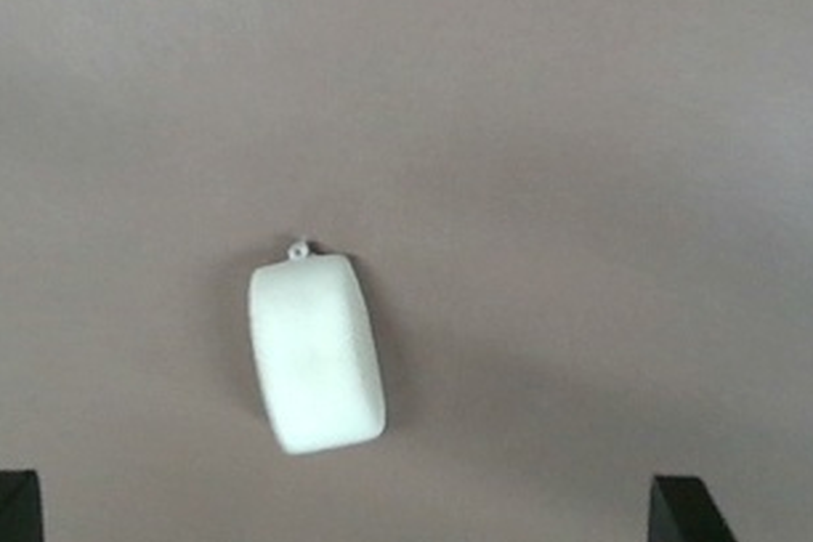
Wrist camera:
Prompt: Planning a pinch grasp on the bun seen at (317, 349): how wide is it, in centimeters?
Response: Maybe 3.9 cm.

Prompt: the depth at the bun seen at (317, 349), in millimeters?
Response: 335 mm.

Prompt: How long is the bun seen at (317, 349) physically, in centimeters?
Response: About 7.0 cm.

